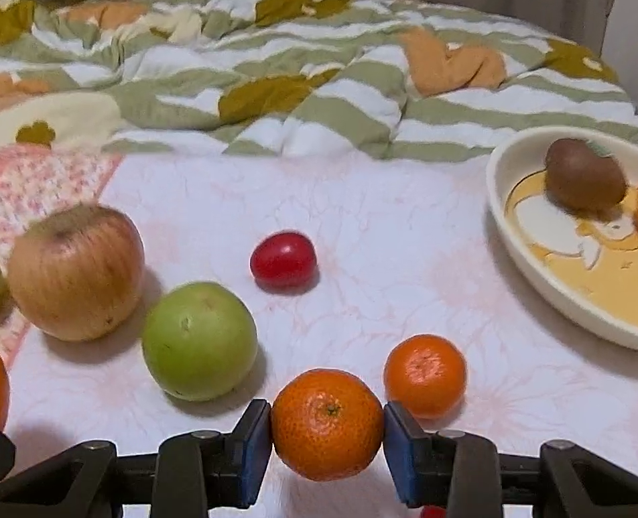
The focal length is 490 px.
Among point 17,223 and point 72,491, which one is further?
point 17,223

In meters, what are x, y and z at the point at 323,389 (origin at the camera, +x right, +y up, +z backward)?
(0.001, -0.034, -0.128)

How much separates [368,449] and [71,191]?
302mm

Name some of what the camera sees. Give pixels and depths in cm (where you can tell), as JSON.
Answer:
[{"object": "kiwi", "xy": [585, 179], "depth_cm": 29.4}, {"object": "small mandarin", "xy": [328, 430], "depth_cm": 12.1}, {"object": "pink-and-white cloth", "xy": [384, 230], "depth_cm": 30.3}, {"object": "rumpled striped quilt", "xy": [249, 76]}, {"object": "big apple", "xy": [75, 274], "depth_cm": 20.7}, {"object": "red tomato", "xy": [284, 259], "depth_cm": 25.9}]

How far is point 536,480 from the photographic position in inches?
3.40

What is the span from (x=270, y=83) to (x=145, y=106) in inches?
7.91

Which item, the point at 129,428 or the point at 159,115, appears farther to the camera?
the point at 159,115

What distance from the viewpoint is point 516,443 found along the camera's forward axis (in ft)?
0.68

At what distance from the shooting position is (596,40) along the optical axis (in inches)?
45.80

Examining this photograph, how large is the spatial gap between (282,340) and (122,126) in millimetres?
602

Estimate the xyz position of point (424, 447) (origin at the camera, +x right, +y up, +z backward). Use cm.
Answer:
(2.3, -4.0, -10.1)

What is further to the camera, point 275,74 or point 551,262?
point 275,74

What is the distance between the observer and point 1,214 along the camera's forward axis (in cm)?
31.8

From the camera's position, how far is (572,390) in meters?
0.23

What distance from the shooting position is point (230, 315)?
8.15 inches

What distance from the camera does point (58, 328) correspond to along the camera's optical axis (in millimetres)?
217

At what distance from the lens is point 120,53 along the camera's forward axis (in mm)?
870

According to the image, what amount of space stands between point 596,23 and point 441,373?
1.38 metres
